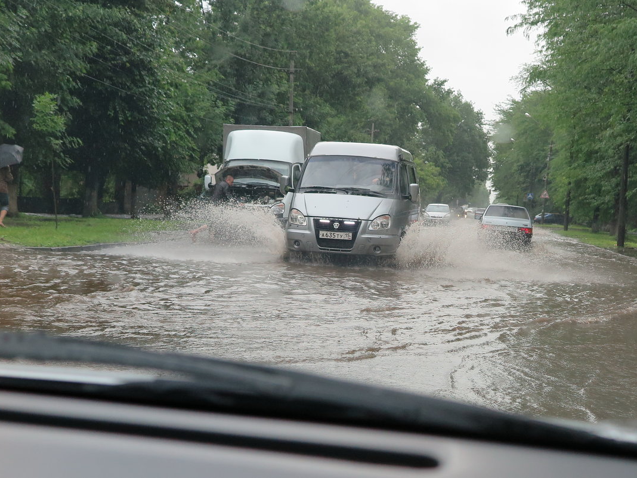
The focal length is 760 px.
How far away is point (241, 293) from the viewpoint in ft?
33.0

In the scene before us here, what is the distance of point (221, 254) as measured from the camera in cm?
1622

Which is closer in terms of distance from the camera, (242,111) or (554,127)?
(554,127)

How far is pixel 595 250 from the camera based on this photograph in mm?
26346

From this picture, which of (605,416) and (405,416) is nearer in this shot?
(405,416)

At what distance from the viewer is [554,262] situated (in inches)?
747

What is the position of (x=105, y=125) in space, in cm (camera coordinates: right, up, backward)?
(-820, 439, -2926)

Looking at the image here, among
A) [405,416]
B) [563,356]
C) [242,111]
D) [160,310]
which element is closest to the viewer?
[405,416]

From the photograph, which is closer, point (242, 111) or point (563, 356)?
point (563, 356)

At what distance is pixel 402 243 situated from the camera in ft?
49.6

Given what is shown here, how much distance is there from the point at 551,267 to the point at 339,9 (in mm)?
45753

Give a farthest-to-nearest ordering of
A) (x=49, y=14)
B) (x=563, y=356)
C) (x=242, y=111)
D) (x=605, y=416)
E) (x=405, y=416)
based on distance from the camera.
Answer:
1. (x=242, y=111)
2. (x=49, y=14)
3. (x=563, y=356)
4. (x=605, y=416)
5. (x=405, y=416)

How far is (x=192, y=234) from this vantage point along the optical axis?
64.5 ft

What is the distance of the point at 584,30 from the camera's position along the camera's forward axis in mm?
20537

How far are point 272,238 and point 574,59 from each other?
1085 cm

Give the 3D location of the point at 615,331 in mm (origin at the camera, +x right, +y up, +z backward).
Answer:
(3303, -1027, -8455)

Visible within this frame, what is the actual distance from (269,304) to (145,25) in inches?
809

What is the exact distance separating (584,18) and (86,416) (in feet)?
71.7

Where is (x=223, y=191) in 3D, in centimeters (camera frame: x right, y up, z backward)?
(-239, 120, -1908)

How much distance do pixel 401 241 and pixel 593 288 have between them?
3.76 meters

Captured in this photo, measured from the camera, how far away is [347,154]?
1585 cm

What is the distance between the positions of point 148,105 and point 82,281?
62.6ft

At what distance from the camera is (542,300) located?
35.9 ft
